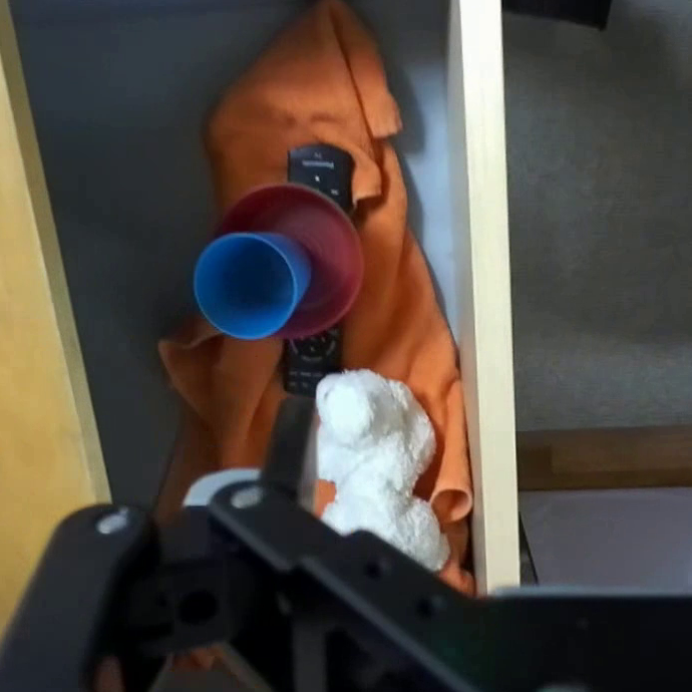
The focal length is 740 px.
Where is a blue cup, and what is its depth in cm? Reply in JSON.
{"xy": [253, 264], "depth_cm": 57.5}
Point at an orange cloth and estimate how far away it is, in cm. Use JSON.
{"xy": [311, 95], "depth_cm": 57.6}
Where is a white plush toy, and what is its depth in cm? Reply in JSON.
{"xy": [373, 421], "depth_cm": 58.6}
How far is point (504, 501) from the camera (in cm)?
52.0
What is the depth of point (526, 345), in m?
1.248
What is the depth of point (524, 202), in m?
1.172
